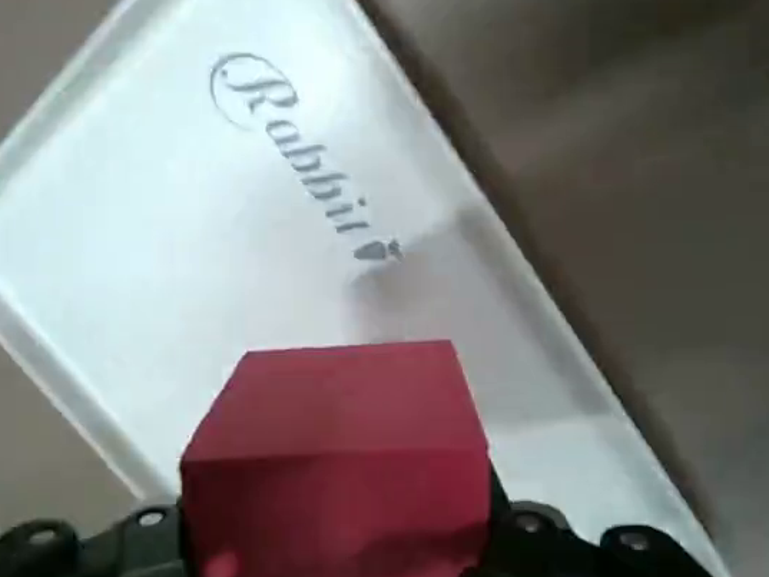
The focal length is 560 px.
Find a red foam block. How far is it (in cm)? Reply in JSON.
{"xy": [335, 483], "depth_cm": 11.1}
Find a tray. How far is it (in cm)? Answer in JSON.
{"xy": [231, 182], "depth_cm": 19.7}
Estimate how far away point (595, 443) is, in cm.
20.2
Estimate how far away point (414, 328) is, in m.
0.202
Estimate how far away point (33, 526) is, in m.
0.100
